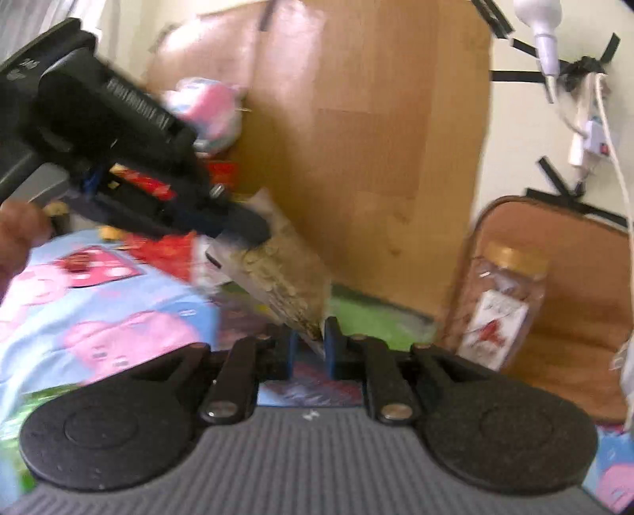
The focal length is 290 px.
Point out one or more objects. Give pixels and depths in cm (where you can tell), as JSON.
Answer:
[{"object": "wooden board", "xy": [356, 138], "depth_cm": 42.6}, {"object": "brown tray", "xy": [574, 317]}, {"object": "white lamp", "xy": [543, 35]}, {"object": "plush toy", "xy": [214, 111], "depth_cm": 41.4}]

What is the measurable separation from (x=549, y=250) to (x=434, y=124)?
9.65 inches

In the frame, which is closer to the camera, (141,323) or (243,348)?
(243,348)

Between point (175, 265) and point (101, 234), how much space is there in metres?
0.270

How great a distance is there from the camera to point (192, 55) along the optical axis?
533mm

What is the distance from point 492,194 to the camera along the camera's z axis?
0.353m

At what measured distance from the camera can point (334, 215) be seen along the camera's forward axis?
474 mm

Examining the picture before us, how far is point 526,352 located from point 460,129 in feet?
1.130

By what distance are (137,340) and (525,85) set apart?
24.16 inches

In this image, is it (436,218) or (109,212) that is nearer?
(109,212)

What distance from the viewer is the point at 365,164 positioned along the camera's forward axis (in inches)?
16.96

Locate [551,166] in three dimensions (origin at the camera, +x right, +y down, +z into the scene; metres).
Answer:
(0.343, -0.123, 0.298)

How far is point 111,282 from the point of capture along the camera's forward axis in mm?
390

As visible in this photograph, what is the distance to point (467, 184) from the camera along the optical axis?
367mm

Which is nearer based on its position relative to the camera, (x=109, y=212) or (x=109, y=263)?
(x=109, y=212)

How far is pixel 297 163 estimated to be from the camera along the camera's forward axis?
0.482 m

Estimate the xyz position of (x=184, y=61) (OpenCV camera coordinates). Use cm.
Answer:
(-29.2, -45.4, 54.6)

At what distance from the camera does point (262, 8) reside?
0.436 meters
